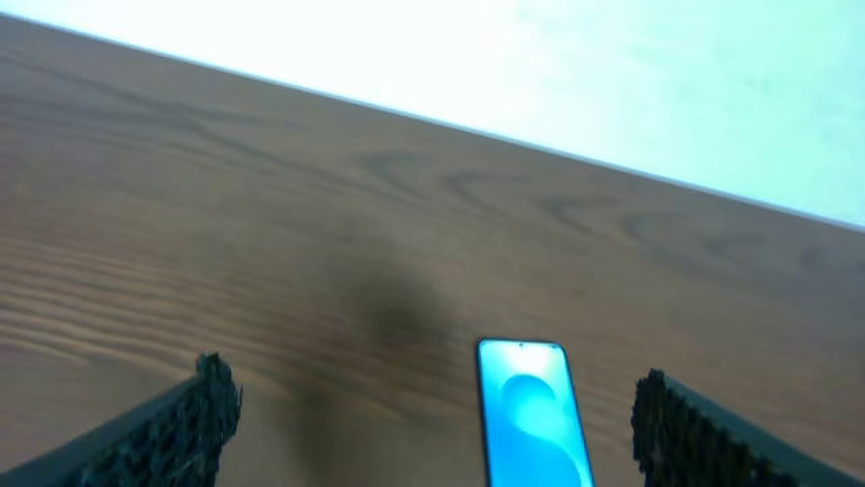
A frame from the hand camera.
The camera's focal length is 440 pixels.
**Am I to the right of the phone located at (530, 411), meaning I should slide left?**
no

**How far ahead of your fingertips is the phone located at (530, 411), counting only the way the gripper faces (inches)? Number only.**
6.4

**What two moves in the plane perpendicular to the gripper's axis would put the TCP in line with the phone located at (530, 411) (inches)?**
2.7 to the right, 7.0 down

